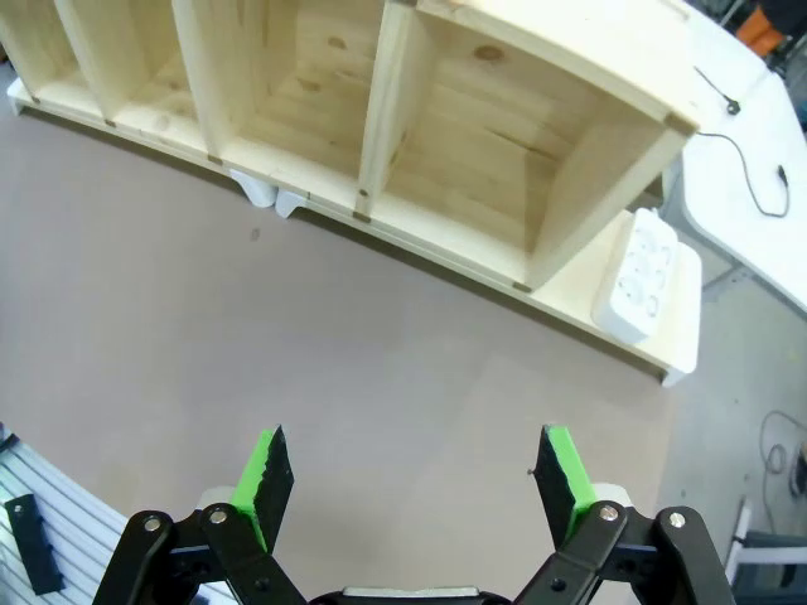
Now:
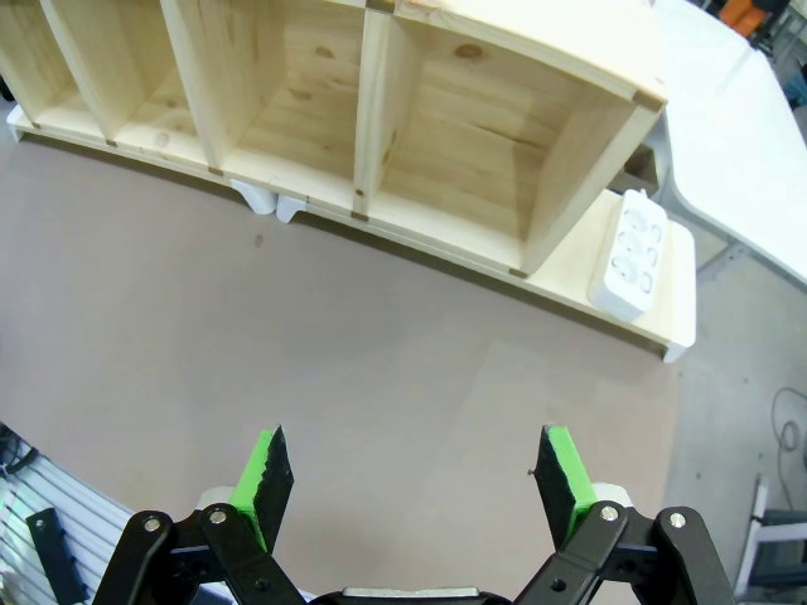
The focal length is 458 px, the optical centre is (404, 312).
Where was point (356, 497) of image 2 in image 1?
[340, 508]
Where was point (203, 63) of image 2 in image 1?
[209, 46]
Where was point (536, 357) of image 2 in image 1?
[534, 374]
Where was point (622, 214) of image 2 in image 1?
[632, 234]
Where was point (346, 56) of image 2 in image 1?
[359, 48]
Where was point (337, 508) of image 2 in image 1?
[320, 518]
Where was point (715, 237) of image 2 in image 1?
[719, 258]
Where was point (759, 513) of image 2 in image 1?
[741, 534]
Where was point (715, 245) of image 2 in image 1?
[718, 266]
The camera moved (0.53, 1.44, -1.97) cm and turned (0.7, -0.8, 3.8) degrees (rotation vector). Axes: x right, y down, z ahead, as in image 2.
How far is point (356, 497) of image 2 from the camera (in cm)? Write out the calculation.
In image 1: (340, 508)
Lens distortion: too large to triangulate
Depth by eye ≈ 44.9 cm
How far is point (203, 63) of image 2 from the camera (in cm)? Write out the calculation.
In image 1: (209, 46)
Lens distortion: too large to triangulate
Depth by eye ≈ 36.7 cm
